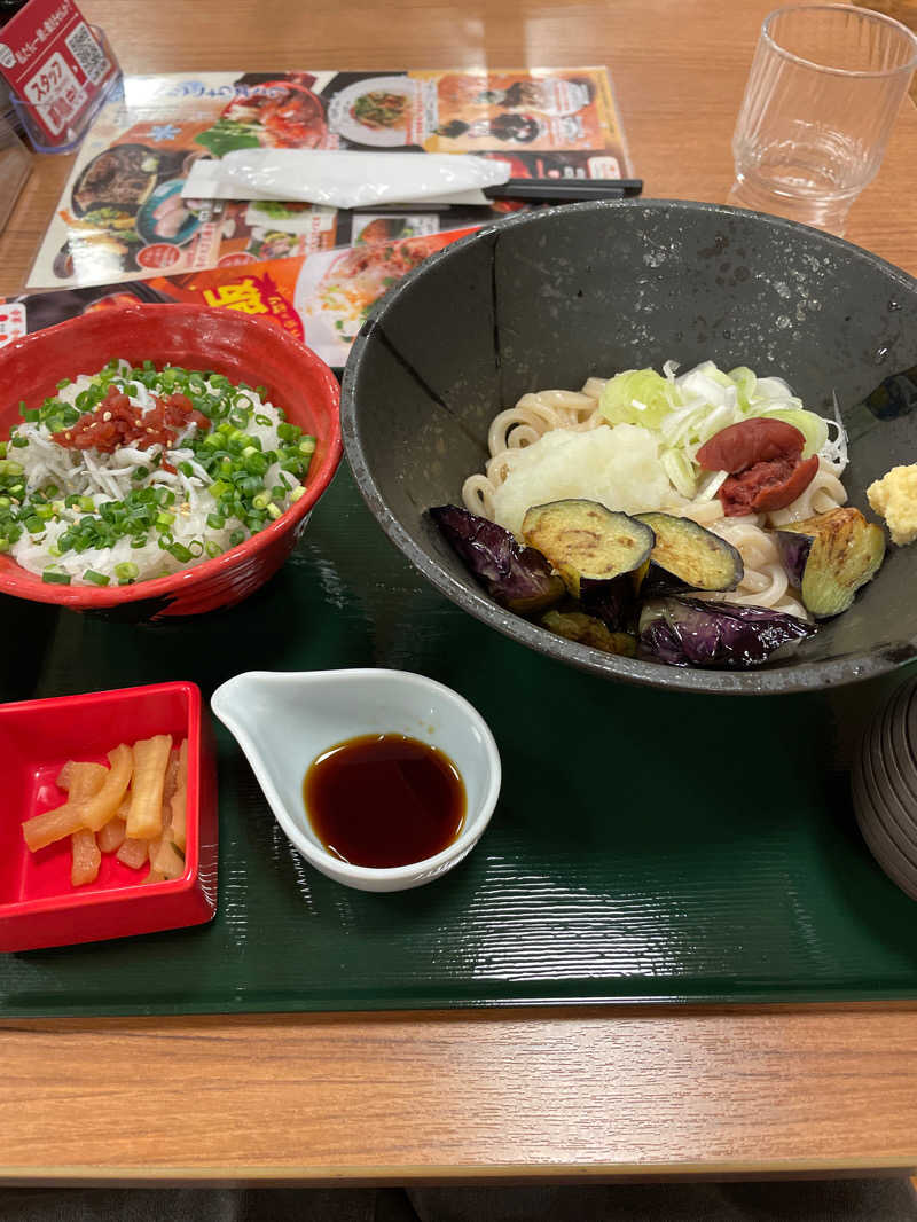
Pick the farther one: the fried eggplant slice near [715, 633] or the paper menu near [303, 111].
The paper menu.
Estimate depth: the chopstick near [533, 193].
21.1 in.
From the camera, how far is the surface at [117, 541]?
13.8 in.
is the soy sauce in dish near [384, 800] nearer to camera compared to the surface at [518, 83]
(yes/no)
Yes.
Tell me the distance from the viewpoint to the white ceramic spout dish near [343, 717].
13.7 in.
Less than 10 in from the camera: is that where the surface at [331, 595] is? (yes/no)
No.
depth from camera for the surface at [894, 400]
14.6 in.
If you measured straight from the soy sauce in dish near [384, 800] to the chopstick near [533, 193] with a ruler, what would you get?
14.0 in.
